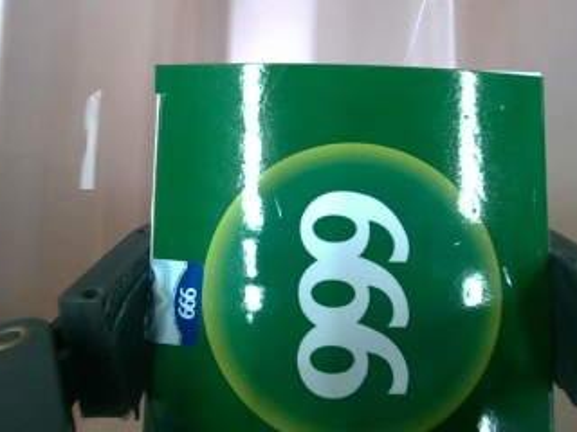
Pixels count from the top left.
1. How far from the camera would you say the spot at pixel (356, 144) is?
The spot at pixel (356, 144) sits about 7.4 cm away.
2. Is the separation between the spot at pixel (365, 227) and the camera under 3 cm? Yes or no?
No.
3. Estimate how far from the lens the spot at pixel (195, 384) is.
About 7.4 cm.
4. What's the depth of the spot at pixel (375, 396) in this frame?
Around 7.2 cm.
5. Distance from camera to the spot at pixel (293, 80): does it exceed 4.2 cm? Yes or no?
Yes.
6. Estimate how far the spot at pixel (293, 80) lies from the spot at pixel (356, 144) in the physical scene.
I get 1.7 cm.
